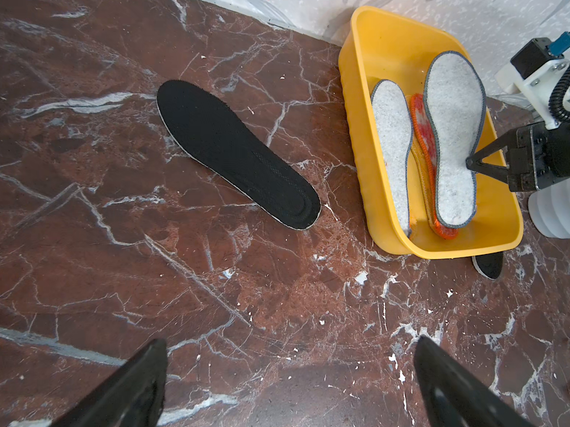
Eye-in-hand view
A curtain drawn across the picture starting from the left side would cover which first, the red-orange insole near [424, 133] or the black insole near [236, 153]?
Answer:
the black insole
If the gripper moved left, as seen from its wrist camera, would that carry it toward the black insole near [236, 153]?
Answer:
yes
In an image editor, if I drag the gripper horizontally until it overlaps the grey insole near [453, 138], which direction, left or right, do I drag?
Answer:
right
